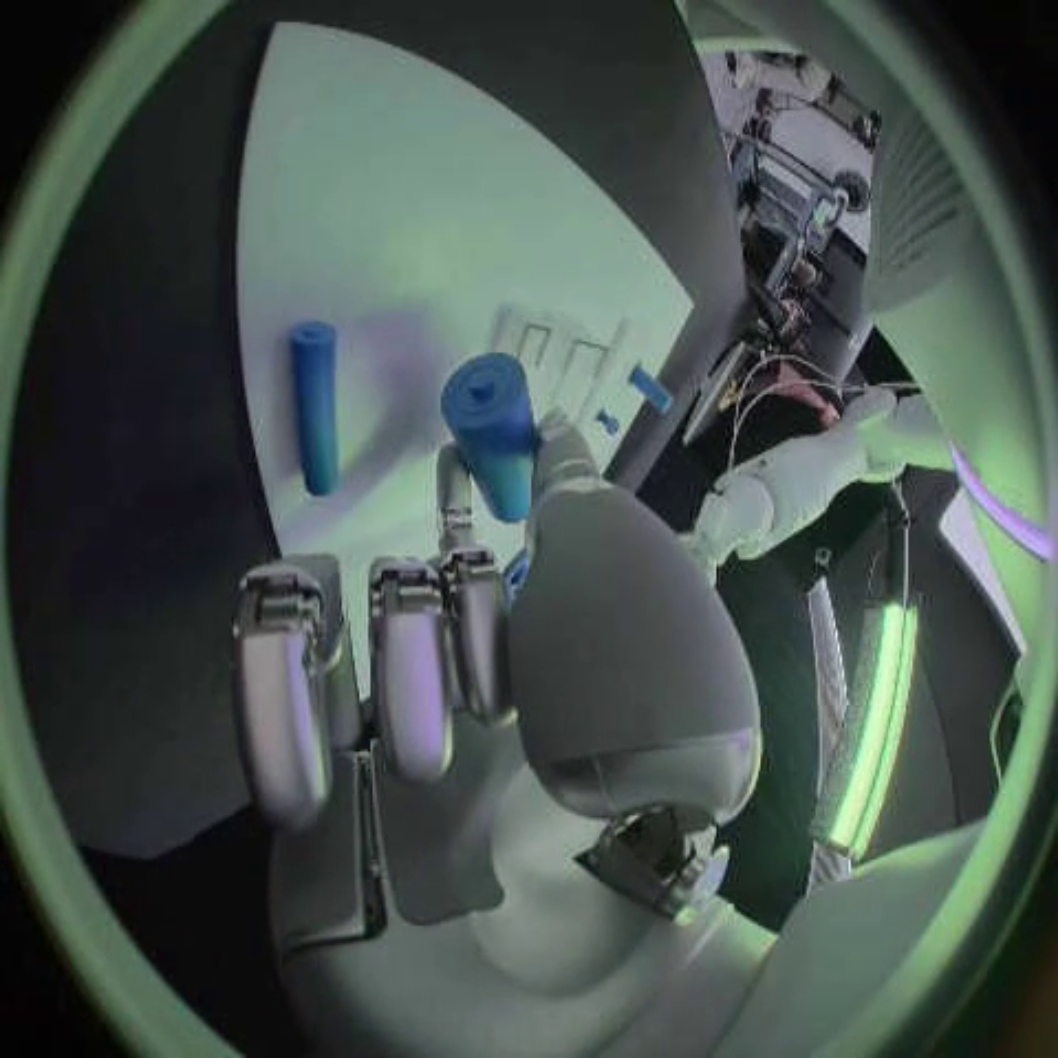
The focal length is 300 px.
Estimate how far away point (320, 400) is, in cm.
7.5
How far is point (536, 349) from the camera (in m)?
0.140
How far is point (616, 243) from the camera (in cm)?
14.1
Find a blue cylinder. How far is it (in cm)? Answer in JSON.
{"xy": [314, 342], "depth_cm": 6.5}
